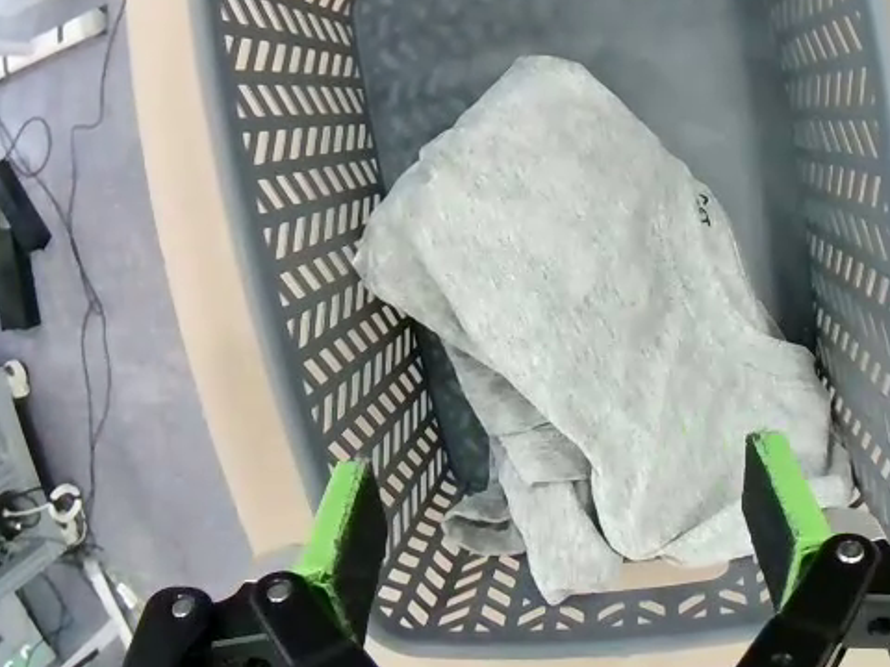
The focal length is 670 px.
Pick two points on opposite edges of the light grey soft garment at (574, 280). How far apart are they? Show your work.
True size ≈ 21.8 cm
Opposite edges: (506, 75), (667, 557)
Size in pixels = √((667 − 506)² + (557 − 75)²) = 508 px
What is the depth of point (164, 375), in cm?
142.0
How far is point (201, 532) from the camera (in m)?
1.510
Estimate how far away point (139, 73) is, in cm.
34.6
